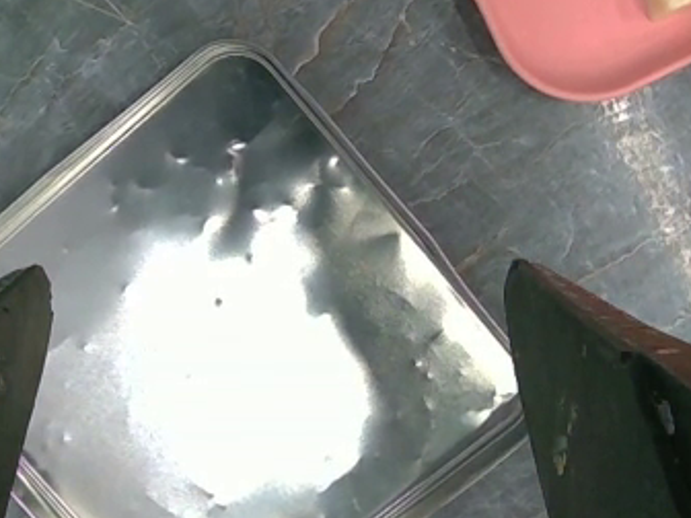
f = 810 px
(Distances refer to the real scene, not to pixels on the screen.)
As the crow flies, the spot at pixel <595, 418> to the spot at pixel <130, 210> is 22.2cm.
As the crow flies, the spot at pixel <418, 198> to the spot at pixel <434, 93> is 3.9cm.
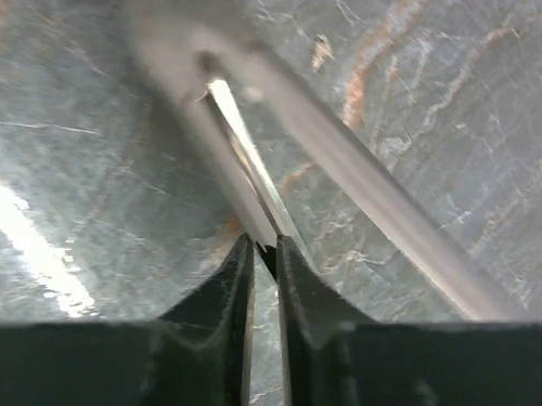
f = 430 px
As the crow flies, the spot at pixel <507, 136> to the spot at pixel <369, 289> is 8.8cm.
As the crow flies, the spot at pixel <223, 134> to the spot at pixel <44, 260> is 7.0cm.
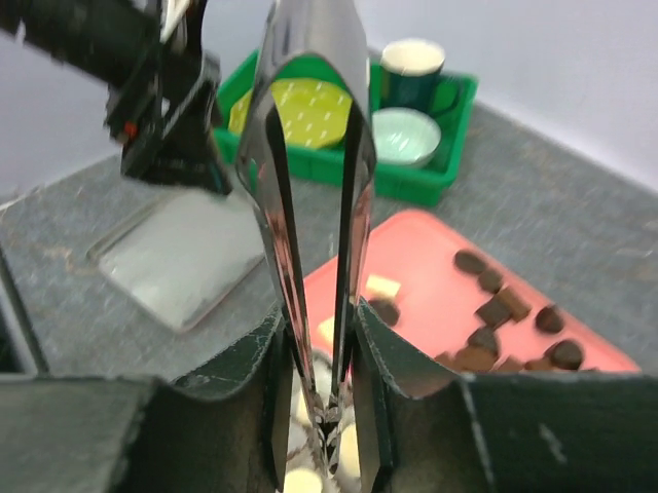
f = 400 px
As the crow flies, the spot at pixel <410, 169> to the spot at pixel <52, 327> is 44.1cm.
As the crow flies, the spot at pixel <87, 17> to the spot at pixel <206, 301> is 29.1cm.
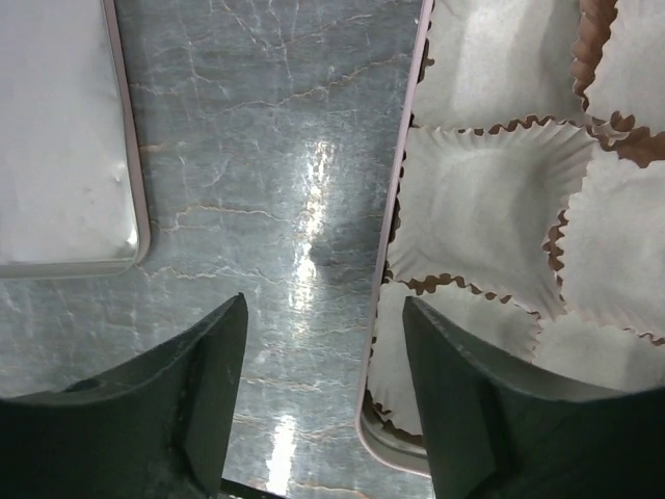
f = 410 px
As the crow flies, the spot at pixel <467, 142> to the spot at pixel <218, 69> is 11.7cm.
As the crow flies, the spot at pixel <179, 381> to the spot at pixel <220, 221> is 13.0cm.
